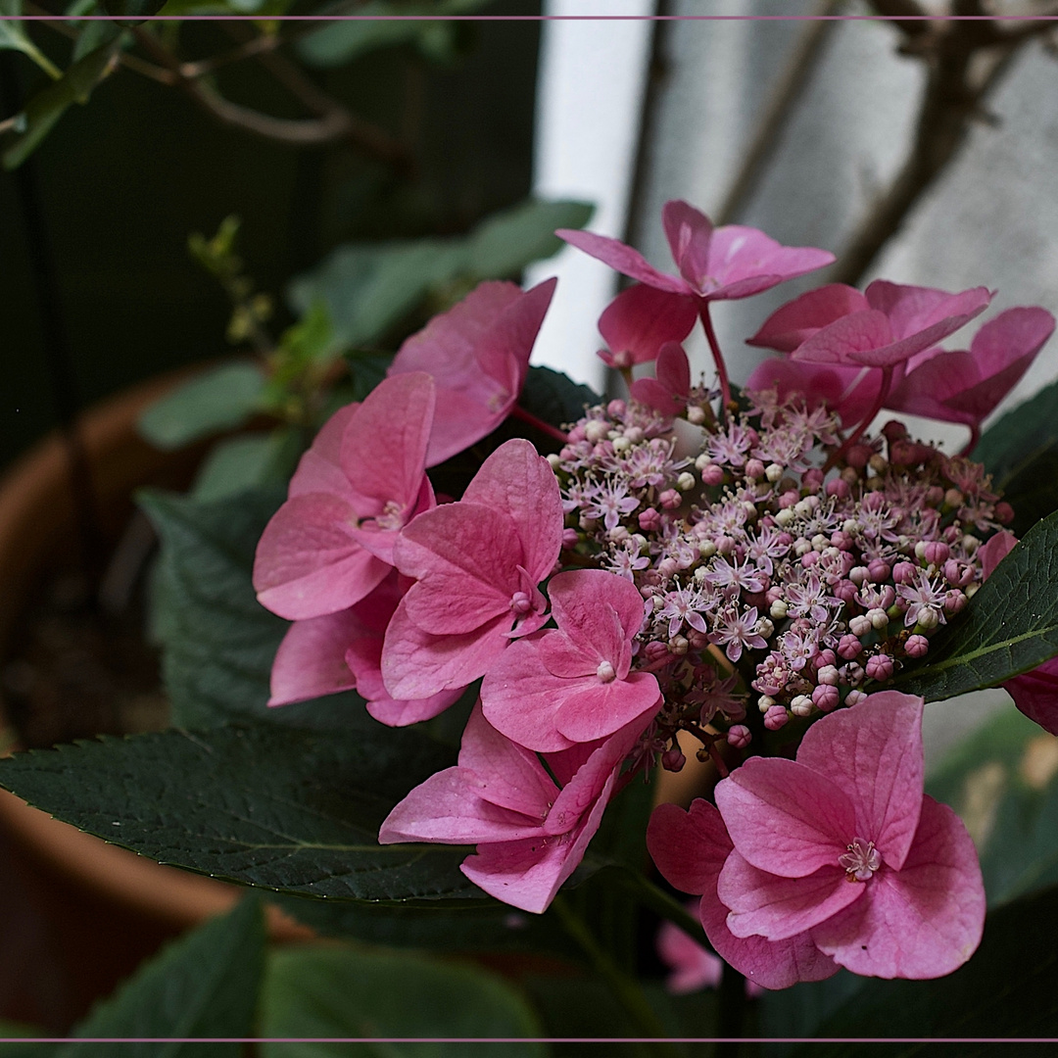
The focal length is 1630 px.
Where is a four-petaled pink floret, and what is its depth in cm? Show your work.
Position in the image: (830, 856)
Opposite edges: (652, 853), (975, 856)
Span in pixels = sqrt((975 - 652)^2 + (856 - 853)^2) = 323 px
Real span: about 4.8 cm
Depth = focal length * real span / span in pixels = 1630 * 4.8 / 323 = 24.2 cm
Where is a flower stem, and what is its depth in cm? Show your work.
Position in the image: (716, 360)
Opposite edges: (703, 301), (728, 424)
Span in pixels = sqrt((728 - 703)^2 + (424 - 301)^2) = 126 px
Real span: about 2.3 cm
Depth = focal length * real span / span in pixels = 1630 * 2.3 / 126 = 29.8 cm
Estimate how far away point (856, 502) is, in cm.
27.7
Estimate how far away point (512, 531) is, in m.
0.26
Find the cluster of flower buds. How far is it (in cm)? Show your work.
Position in the image: (772, 553)
Opposite edges: (566, 522), (977, 583)
Span in pixels = sqrt((977 - 566)^2 + (583 - 522)^2) = 416 px
Real span: about 6.9 cm
Depth = focal length * real span / span in pixels = 1630 * 6.9 / 416 = 27.0 cm
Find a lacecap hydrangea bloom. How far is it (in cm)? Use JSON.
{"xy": [706, 601], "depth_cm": 25.9}
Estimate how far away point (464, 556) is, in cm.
26.0
